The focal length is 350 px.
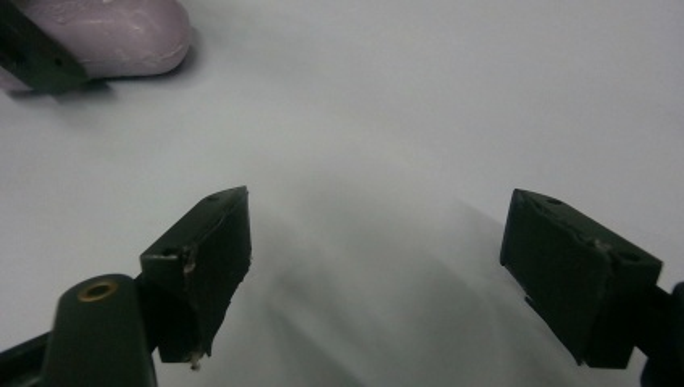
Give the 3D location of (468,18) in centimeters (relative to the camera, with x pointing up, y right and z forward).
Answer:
(10.8, 7.9, 21.3)

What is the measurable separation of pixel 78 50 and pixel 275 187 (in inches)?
4.26

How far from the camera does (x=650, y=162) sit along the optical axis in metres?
0.149

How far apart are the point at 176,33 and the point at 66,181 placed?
0.080 meters

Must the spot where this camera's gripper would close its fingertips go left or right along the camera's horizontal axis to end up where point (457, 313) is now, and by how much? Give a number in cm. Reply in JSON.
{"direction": "right", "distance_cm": 2.8}

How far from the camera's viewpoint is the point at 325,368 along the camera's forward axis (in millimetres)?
100

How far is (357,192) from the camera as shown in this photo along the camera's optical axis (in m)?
0.136

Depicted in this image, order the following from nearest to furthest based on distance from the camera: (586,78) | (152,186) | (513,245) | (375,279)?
(513,245), (375,279), (152,186), (586,78)

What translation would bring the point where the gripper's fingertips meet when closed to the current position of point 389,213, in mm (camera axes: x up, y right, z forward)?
(1, 9, 19)

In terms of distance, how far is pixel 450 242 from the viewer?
124 millimetres

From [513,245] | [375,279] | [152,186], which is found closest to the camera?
[513,245]

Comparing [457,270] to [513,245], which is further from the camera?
[457,270]

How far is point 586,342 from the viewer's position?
0.070 m

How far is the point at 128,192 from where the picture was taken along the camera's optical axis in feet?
0.442

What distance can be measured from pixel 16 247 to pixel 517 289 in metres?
0.171

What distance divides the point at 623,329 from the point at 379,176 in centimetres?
9.0

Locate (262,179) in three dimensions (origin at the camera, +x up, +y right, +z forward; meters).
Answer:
(0.006, -0.031, 0.139)

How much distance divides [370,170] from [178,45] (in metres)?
0.107

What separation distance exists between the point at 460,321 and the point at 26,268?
0.144 m

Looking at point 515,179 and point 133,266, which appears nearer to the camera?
point 133,266

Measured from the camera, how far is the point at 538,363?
0.102 metres

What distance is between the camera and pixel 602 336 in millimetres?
68

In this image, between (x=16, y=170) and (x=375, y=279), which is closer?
(x=375, y=279)

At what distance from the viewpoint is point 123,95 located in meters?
0.167

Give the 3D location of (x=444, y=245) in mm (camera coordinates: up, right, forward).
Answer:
(-18, 37, 124)

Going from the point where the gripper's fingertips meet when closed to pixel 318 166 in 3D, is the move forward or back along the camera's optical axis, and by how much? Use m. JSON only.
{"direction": "forward", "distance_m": 0.031}

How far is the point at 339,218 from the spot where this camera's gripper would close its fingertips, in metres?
0.019
